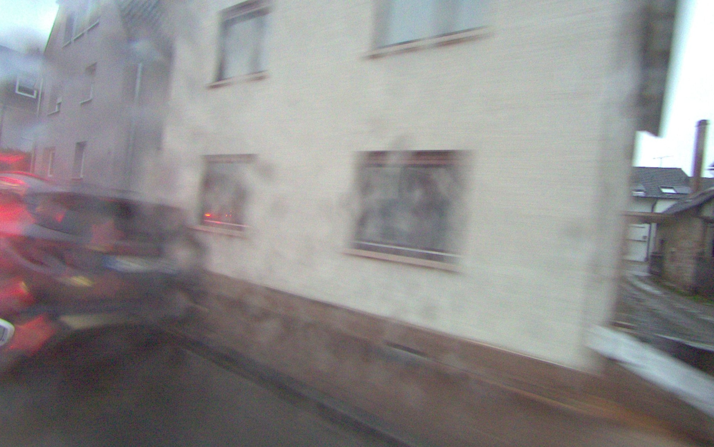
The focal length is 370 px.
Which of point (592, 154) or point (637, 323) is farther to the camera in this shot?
point (637, 323)

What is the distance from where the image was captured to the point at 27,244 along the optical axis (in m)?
2.77

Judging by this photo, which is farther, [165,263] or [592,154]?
[592,154]

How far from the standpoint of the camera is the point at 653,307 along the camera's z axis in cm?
1276

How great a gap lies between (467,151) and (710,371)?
183 inches

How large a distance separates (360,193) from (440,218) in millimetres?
1197

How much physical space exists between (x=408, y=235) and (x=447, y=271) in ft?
3.59

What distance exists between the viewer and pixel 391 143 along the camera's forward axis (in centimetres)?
495

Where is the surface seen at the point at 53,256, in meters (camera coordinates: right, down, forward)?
(-2.34, 0.17, 2.81)

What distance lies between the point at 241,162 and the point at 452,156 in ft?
12.9

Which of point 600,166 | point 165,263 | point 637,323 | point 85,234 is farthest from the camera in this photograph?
point 637,323

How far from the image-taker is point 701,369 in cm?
529

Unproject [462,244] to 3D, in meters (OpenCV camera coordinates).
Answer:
(1.24, 0.13, 4.38)

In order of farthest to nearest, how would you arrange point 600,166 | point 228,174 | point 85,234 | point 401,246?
point 228,174
point 401,246
point 600,166
point 85,234

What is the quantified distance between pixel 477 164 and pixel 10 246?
440 centimetres

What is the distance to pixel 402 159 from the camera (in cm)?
493

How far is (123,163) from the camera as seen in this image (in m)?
11.6

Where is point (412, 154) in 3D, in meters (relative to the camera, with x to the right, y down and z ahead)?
(0.71, -1.00, 4.83)

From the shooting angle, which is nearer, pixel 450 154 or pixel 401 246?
pixel 450 154

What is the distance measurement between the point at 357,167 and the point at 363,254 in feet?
3.95

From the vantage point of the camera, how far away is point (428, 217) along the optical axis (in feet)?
16.2

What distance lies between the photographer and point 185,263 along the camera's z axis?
3481 millimetres

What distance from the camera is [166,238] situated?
3.43 meters
